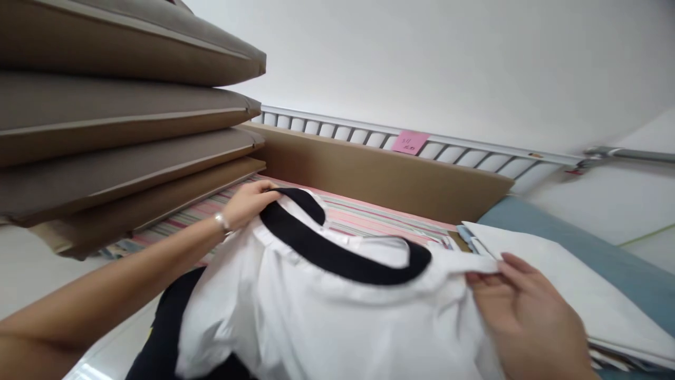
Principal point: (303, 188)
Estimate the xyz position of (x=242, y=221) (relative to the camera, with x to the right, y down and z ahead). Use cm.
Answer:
(-8.7, 6.2, 23.5)

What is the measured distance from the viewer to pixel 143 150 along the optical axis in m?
0.498

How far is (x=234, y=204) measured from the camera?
0.233 m

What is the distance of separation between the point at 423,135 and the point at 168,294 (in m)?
1.246

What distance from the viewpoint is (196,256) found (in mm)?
213

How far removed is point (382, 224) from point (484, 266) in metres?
0.536

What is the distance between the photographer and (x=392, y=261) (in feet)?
0.703

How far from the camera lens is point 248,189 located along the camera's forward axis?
0.823 ft

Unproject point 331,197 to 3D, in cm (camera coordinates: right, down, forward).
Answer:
(15.7, 6.7, 91.5)

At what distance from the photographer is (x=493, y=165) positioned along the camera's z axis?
33.76 inches

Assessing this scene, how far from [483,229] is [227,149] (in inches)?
37.94

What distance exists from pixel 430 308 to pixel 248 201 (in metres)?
0.289

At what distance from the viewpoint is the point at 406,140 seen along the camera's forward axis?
88.1 centimetres

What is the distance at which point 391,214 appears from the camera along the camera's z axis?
2.717 feet

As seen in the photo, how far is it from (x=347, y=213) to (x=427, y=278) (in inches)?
21.59

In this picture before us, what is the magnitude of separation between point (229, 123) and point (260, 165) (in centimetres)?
32.2

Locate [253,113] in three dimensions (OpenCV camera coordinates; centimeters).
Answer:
(-21.0, -41.7, 69.2)

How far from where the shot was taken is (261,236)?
0.238 m
